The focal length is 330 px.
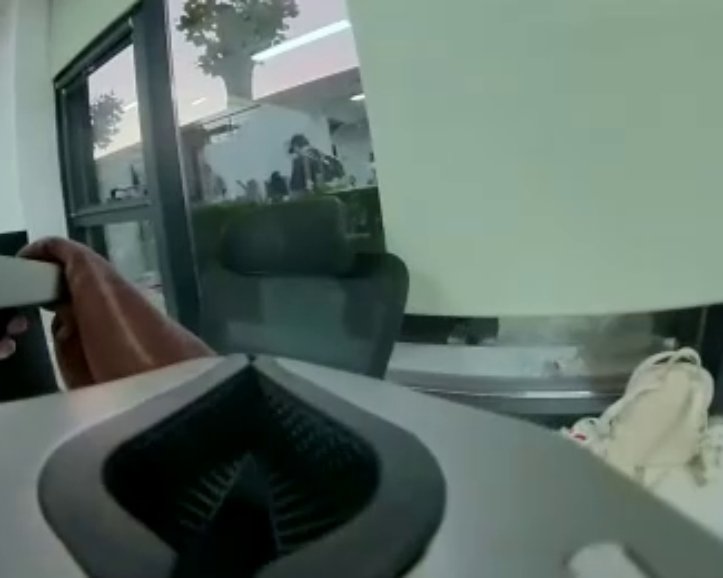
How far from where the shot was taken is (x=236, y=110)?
898 mm

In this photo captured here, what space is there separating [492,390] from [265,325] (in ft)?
2.238

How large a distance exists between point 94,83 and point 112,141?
0.363 metres

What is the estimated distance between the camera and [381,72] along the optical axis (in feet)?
2.135

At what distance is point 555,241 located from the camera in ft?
2.156

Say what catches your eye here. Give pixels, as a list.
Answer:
- cloth (103, 310)

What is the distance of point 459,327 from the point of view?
1.329 metres

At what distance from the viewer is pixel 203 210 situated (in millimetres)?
1113

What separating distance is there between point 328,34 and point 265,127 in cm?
33.3

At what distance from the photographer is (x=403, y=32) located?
1.975 feet

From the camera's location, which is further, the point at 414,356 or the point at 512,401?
the point at 414,356

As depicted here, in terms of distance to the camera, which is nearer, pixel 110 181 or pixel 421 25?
pixel 421 25

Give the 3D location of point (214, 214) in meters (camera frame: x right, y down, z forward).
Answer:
(-0.518, -0.253, 1.099)

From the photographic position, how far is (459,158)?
0.668 metres

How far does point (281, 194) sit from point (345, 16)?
536 mm

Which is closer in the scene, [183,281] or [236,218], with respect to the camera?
[236,218]

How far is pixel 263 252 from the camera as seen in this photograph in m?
0.776

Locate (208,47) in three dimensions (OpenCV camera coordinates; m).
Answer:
(-0.480, -0.791, 0.835)
